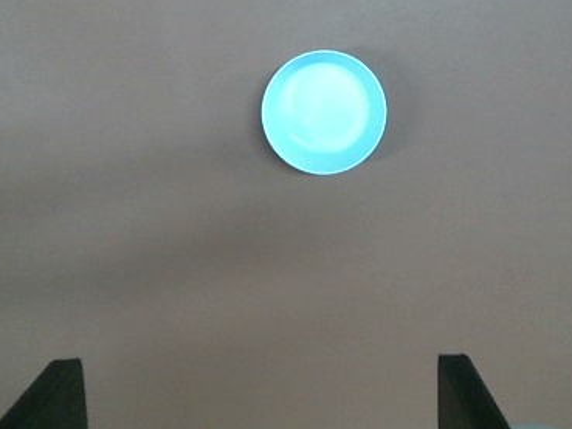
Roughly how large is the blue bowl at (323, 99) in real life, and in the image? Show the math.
Real span ≈ 12.4 cm
Edge pixels: (280, 156), (367, 68)
Span in the image = sqrt((367 - 280)^2 + (156 - 68)^2) = 124 px
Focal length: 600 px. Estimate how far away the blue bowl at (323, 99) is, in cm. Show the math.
Distance = focal length * real span / span in the image = 600 * 12.4 / 124 = 60.0 cm
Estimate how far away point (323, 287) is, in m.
0.655
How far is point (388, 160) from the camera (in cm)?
63.1
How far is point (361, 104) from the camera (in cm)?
61.4
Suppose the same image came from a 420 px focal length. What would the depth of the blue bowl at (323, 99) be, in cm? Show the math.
Distance = focal length * real span / span in the image = 420 * 12.4 / 124 = 42.0 cm
